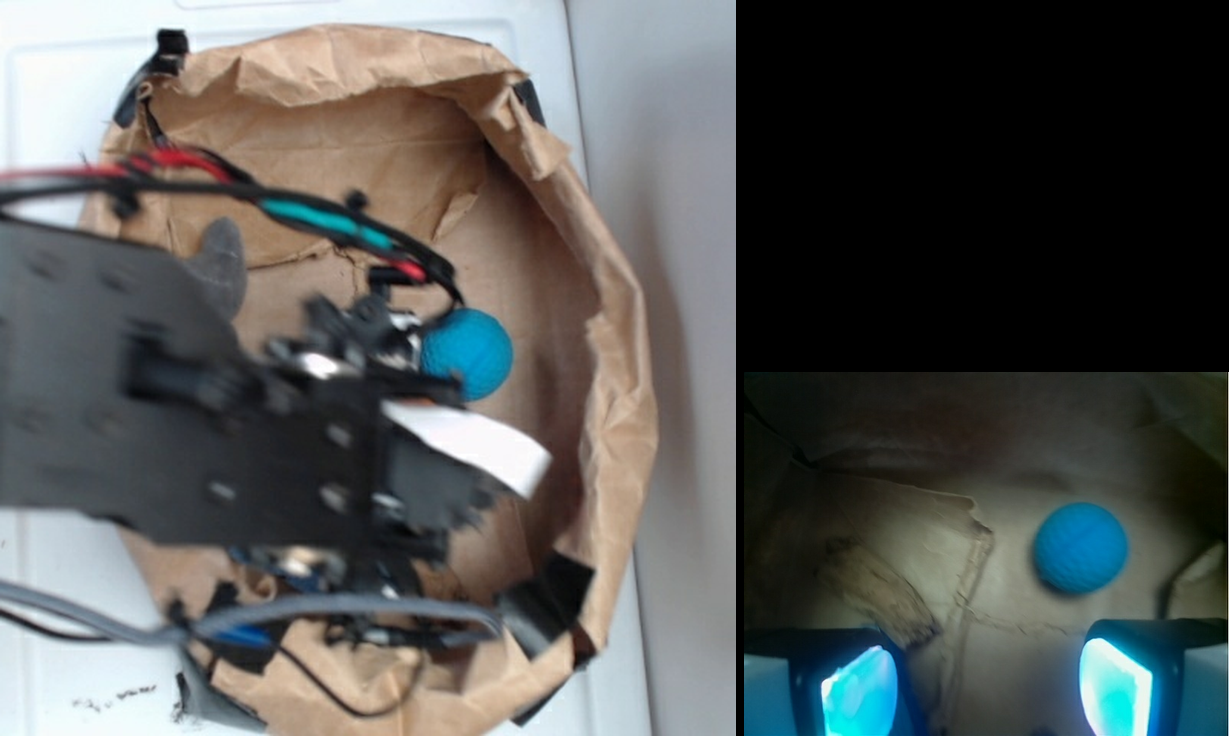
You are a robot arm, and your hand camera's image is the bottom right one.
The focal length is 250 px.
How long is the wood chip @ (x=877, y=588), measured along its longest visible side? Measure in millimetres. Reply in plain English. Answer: The physical length of the wood chip @ (x=877, y=588) comes to roughly 62 mm.
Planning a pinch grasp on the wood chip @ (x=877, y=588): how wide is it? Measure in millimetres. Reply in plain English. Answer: Measured across, the wood chip @ (x=877, y=588) comes to 22 mm.
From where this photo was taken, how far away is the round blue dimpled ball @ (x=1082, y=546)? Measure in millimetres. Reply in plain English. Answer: The camera depth at the round blue dimpled ball @ (x=1082, y=546) is 99 mm.
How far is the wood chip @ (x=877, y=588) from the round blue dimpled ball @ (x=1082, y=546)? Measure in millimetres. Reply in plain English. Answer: The distance from the wood chip @ (x=877, y=588) to the round blue dimpled ball @ (x=1082, y=546) is 83 mm.
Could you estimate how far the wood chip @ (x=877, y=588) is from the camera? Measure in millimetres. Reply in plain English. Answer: The camera sees the wood chip @ (x=877, y=588) at a depth of 99 mm.
